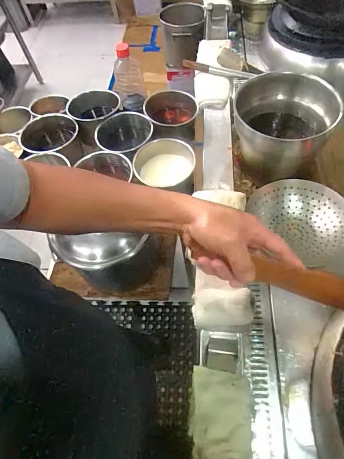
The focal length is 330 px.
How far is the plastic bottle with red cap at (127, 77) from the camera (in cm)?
89.1
